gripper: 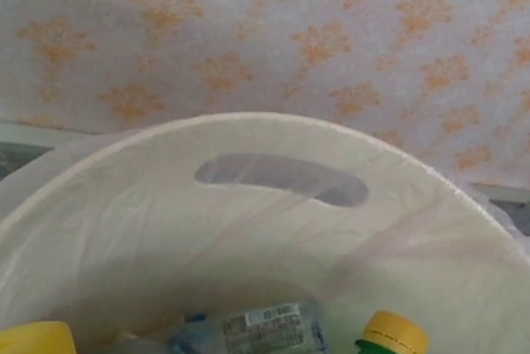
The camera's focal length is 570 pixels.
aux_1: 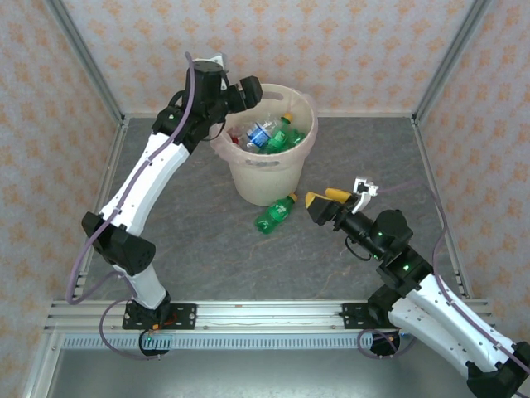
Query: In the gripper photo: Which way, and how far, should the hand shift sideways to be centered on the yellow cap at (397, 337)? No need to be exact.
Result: It's 4 cm right.
